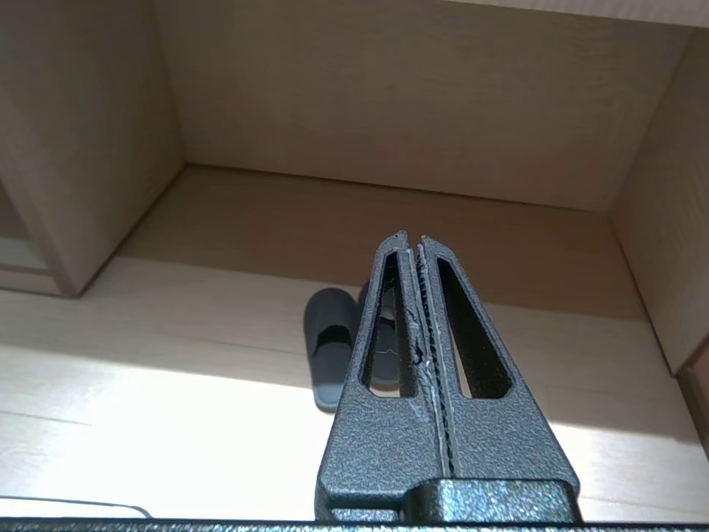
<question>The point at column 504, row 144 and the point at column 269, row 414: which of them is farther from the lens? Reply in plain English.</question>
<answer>Between the point at column 504, row 144 and the point at column 269, row 414, the greater distance from the camera belongs to the point at column 504, row 144.</answer>
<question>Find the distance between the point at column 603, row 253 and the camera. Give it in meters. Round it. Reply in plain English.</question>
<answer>From the viewpoint of this photo, the point at column 603, row 253 is 1.12 meters away.</answer>
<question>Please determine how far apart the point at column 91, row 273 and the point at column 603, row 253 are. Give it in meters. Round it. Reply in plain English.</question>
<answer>The point at column 91, row 273 and the point at column 603, row 253 sit about 1.15 meters from each other.</answer>
